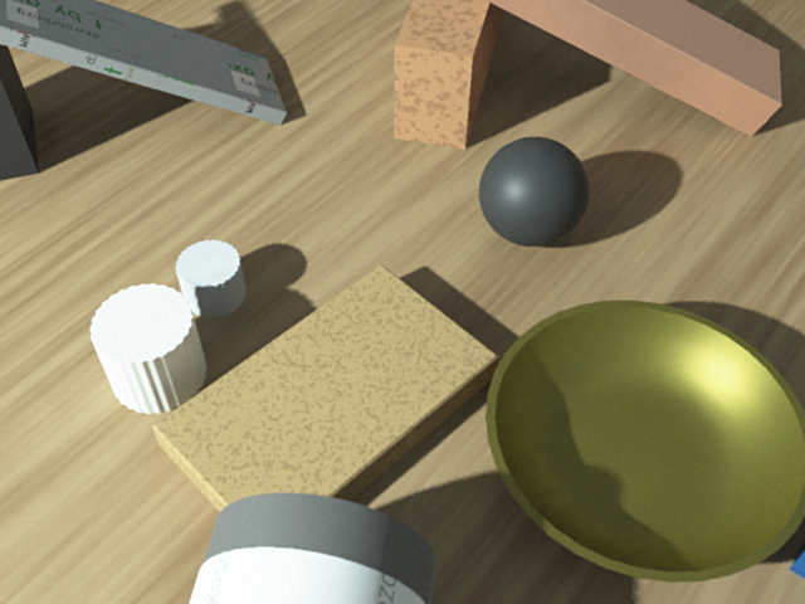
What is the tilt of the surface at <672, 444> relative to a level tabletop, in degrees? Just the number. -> 0
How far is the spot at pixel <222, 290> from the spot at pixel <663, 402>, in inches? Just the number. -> 6
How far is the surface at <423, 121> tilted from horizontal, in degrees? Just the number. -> 90
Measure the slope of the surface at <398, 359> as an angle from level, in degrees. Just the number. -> 0
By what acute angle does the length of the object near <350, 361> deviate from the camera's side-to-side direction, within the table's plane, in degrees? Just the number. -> 44
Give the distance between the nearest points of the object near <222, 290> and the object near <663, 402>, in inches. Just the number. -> 4
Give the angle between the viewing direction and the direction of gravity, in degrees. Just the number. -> 39
